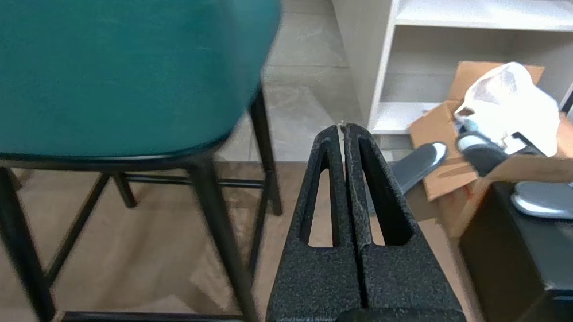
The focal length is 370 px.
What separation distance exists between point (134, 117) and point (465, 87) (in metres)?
0.897

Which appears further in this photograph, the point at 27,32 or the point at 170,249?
the point at 170,249

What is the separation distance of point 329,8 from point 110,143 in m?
1.882

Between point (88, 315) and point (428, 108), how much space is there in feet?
3.366

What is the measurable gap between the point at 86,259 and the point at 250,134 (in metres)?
0.564

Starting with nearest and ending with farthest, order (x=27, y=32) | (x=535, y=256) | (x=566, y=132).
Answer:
(x=27, y=32) → (x=535, y=256) → (x=566, y=132)

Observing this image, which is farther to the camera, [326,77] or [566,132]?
[326,77]

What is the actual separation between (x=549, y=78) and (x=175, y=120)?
1142 mm

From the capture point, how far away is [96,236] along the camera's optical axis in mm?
951

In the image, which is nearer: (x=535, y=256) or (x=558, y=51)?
(x=535, y=256)

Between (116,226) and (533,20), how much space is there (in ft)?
3.788

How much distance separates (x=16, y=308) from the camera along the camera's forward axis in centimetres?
82.6

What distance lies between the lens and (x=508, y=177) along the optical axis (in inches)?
29.02

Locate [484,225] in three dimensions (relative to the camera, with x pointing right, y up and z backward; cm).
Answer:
(43.5, -14.1, -78.7)

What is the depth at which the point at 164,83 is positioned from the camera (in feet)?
1.004

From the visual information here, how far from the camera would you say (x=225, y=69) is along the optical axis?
1.093 feet

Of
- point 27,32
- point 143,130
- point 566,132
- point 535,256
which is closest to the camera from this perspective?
point 27,32

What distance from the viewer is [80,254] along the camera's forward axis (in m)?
0.915

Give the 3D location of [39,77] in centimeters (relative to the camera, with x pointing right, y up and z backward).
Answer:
(-18.1, 6.1, -28.4)

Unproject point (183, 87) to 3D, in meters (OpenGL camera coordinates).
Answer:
(-0.086, 0.062, -0.317)

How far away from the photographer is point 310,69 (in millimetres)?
1533

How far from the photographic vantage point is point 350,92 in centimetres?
141.2

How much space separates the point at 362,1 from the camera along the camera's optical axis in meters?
1.137
